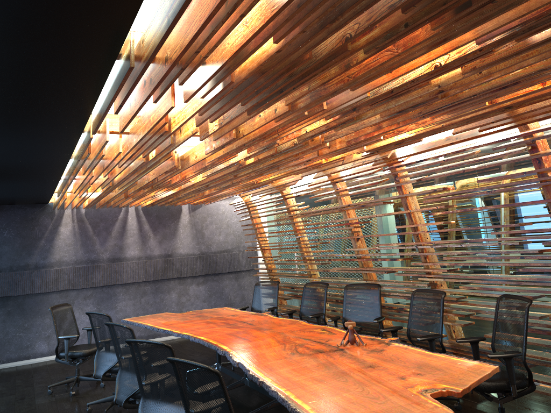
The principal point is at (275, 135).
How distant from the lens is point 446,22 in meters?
2.34

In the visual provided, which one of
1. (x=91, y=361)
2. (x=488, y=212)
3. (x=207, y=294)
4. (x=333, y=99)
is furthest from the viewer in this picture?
(x=207, y=294)

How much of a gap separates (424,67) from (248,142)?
2.19 metres

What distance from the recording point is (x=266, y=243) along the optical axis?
9.46 m

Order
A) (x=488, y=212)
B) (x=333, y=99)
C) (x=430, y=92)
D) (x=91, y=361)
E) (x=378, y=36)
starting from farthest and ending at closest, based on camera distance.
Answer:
1. (x=91, y=361)
2. (x=488, y=212)
3. (x=333, y=99)
4. (x=430, y=92)
5. (x=378, y=36)

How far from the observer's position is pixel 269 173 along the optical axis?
7128 millimetres

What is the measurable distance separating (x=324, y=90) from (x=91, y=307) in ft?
28.2

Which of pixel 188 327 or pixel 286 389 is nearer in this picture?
pixel 286 389

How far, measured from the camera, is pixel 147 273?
34.3 feet

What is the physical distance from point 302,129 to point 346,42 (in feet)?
7.02

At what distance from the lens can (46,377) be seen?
7.93m

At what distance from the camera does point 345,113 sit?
396cm

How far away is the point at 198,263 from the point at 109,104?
334 inches

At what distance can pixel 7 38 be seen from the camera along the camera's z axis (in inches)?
95.7

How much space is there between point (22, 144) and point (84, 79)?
2.02 m

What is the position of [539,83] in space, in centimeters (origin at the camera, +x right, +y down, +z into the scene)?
(198, -40, 354)

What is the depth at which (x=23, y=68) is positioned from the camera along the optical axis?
9.22ft

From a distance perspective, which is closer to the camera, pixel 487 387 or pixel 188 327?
pixel 487 387

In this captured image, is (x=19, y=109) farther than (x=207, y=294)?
No

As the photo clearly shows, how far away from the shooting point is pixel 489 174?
6.31 m

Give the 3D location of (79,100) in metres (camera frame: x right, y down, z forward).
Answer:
(-1.44, -0.26, 3.47)

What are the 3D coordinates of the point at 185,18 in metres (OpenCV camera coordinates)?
(-0.46, -0.60, 2.40)

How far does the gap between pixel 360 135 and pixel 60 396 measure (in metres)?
5.78
